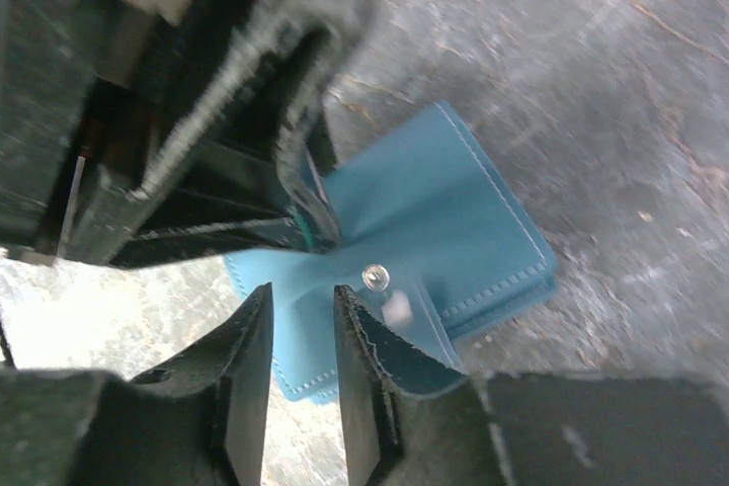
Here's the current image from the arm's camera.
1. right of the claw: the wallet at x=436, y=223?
Yes.
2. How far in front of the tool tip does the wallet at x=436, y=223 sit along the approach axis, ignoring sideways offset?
Around 17 mm.
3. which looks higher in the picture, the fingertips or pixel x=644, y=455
The fingertips.
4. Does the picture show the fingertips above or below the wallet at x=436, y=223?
Below.
